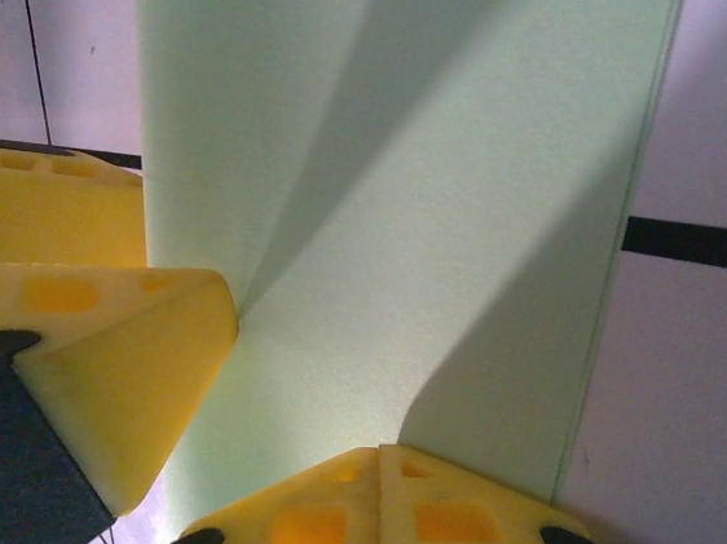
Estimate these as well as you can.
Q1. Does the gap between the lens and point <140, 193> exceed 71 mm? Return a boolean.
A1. True

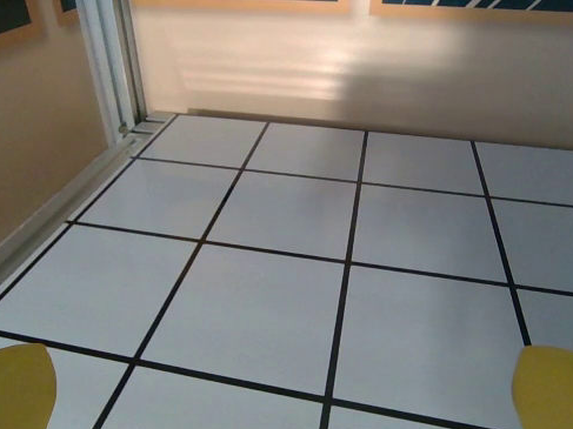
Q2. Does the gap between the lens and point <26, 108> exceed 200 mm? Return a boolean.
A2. True

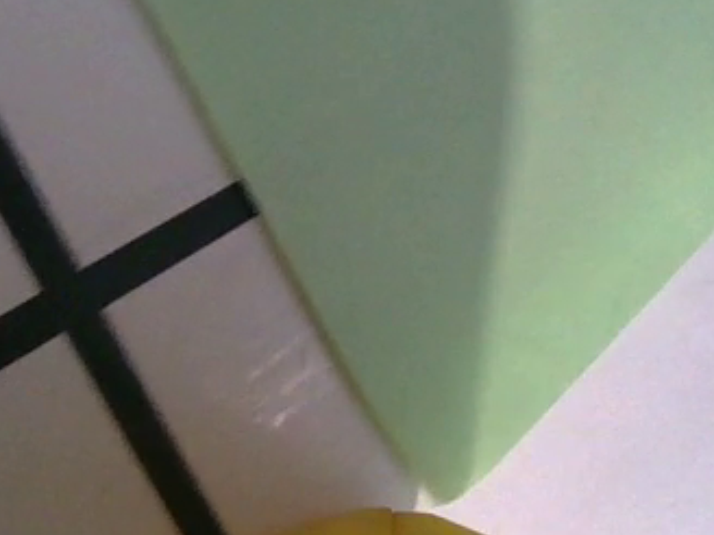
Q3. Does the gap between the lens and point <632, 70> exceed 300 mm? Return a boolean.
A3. False

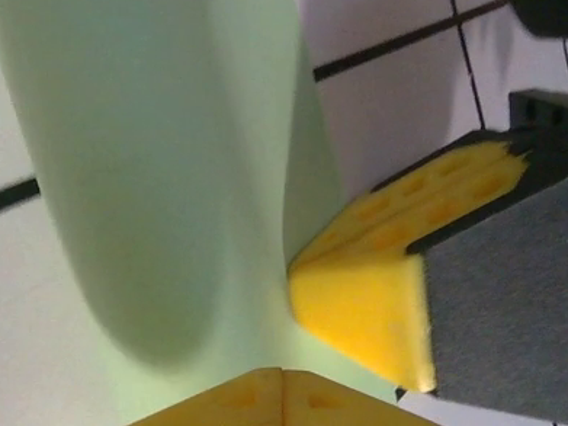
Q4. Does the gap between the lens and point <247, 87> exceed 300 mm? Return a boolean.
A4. False

